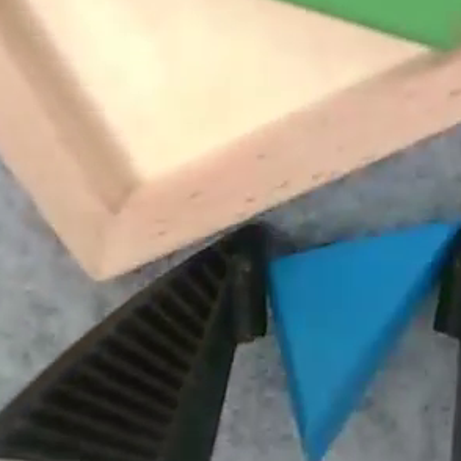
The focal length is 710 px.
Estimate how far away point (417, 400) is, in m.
0.136
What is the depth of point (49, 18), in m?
0.099
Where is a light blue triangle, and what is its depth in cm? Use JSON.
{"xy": [345, 300], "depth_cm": 11.1}
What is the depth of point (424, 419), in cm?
13.8
